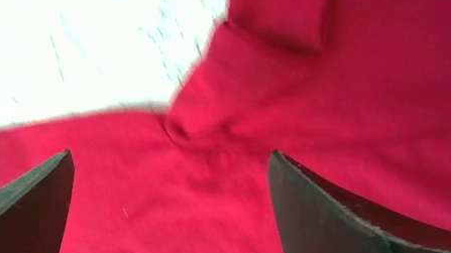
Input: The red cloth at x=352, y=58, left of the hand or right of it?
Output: Right.
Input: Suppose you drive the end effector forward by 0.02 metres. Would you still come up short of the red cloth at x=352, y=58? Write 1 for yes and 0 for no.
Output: 1
